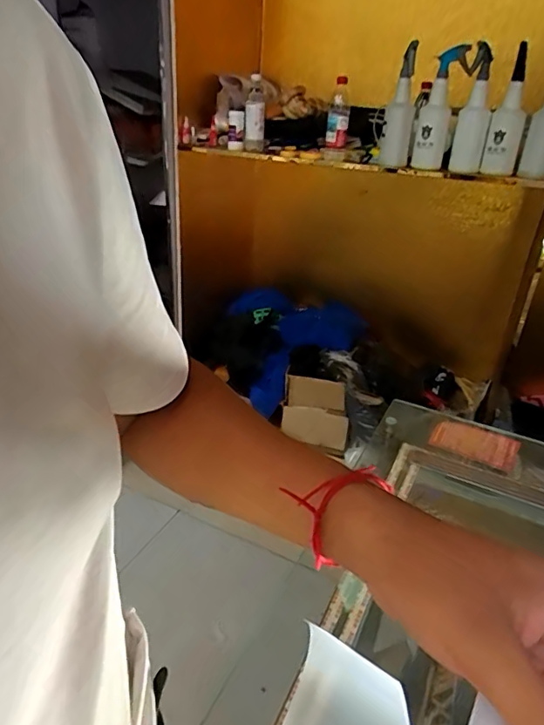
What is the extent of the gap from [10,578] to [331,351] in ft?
5.827

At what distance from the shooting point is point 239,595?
162.5 centimetres

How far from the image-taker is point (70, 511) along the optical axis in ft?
0.640

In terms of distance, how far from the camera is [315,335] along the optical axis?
2.095m

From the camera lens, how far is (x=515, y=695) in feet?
0.595

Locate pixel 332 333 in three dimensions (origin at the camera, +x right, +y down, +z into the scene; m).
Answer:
(0.252, -0.121, 2.052)

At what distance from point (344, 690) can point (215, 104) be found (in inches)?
71.53

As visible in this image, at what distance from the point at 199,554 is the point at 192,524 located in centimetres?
11.3

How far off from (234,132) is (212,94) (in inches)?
10.58

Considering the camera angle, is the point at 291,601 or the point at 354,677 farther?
the point at 291,601

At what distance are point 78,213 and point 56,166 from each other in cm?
2.0

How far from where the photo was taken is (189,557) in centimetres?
170.8

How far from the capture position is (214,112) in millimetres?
1753

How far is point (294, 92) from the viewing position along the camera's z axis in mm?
1697

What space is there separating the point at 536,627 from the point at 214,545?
1.657m

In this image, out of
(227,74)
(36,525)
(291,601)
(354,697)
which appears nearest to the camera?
(36,525)

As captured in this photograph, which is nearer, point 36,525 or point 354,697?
point 36,525

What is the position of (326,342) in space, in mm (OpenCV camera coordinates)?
(227, -82, 2056)

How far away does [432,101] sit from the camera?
1.426 metres

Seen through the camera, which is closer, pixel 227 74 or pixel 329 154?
pixel 329 154

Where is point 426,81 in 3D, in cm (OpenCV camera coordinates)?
(45.6, -82.9, 145.6)

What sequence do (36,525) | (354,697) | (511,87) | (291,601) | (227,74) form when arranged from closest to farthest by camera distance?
1. (36,525)
2. (354,697)
3. (511,87)
4. (291,601)
5. (227,74)

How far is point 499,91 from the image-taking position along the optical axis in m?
1.399
